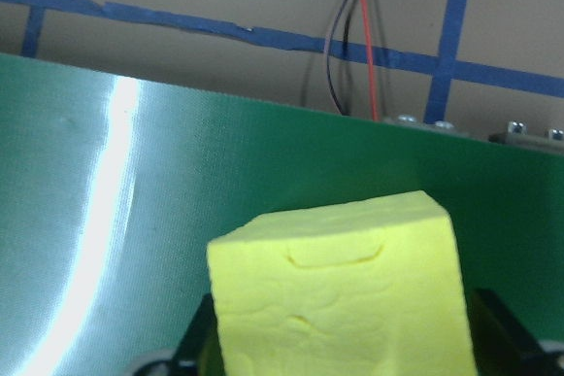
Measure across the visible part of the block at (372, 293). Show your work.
True size ≈ 7.3 cm
Endpoints: (216, 317), (461, 281)
Size in pixels = √((461 − 216)² + (317 − 281)²) = 248 px
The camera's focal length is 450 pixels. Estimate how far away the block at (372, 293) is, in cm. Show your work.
Distance = focal length × true size / size in pixels = 450 × 7.3 / 248 = 13.2 cm
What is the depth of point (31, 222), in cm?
18.2
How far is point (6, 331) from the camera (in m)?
0.181
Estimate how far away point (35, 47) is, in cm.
26.5
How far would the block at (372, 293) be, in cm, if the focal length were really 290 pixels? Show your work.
Distance = focal length × true size / size in pixels = 290 × 7.3 / 248 = 8.5 cm
